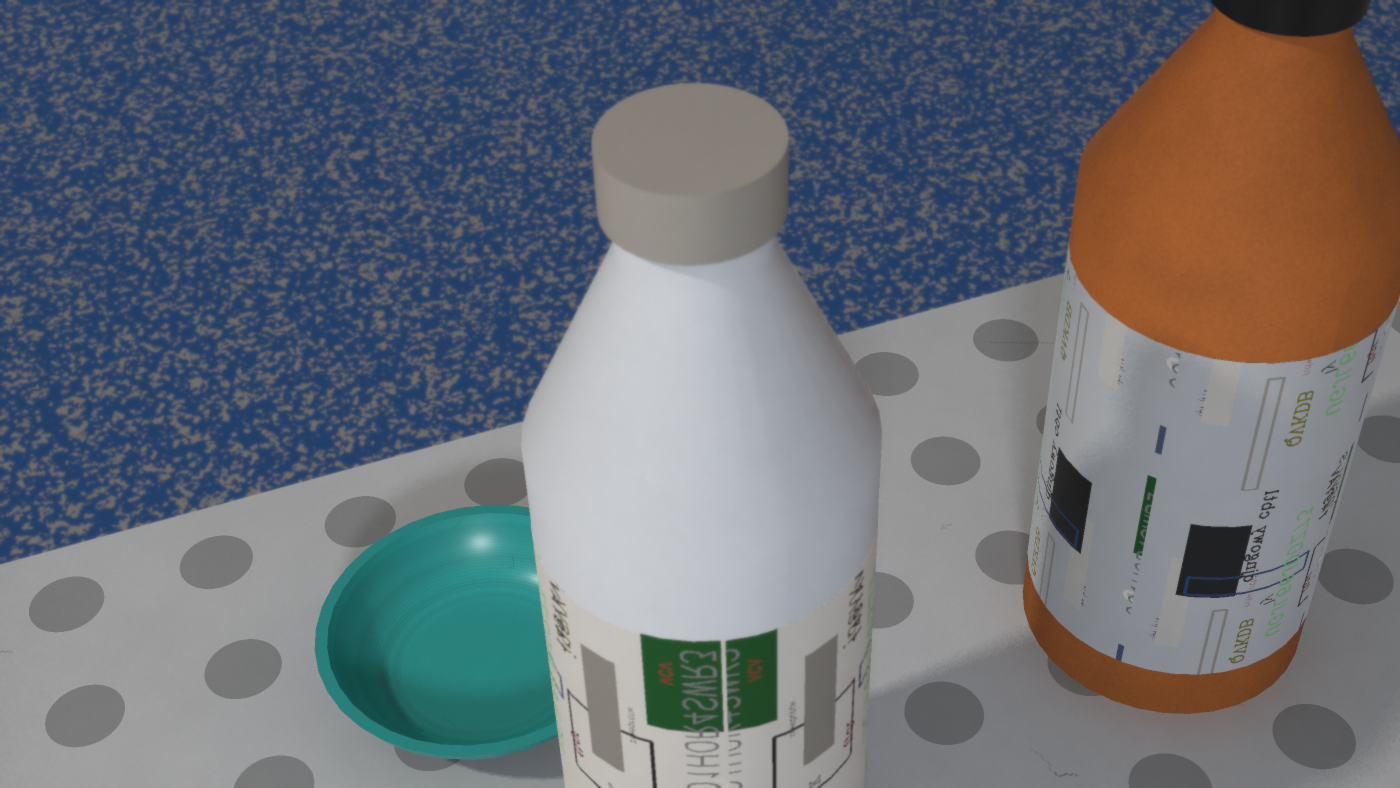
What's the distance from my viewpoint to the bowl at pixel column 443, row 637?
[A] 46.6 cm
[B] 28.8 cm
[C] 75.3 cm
A
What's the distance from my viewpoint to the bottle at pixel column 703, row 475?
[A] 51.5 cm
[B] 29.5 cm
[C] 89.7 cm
B
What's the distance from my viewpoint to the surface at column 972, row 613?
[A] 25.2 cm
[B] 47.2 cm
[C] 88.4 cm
B
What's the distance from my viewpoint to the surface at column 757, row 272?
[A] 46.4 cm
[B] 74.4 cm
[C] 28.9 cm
C
